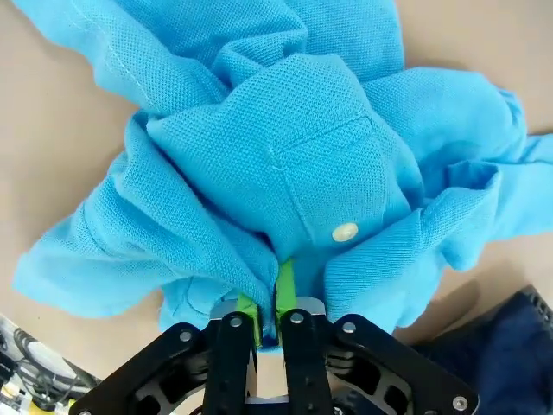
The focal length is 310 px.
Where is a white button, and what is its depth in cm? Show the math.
Pixel: (345, 232)
Edge pixels: (332, 239), (357, 226)
Span in pixels = sqrt((357 - 332)^2 + (239 - 226)^2) = 28 px
Physical span ≈ 1.2 cm
Distance from the camera = focal length * physical span / span in pixels = 310 * 1.2 / 28 = 13.3 cm
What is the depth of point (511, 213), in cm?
17.6
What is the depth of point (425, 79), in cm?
12.6
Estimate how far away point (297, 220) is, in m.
0.125
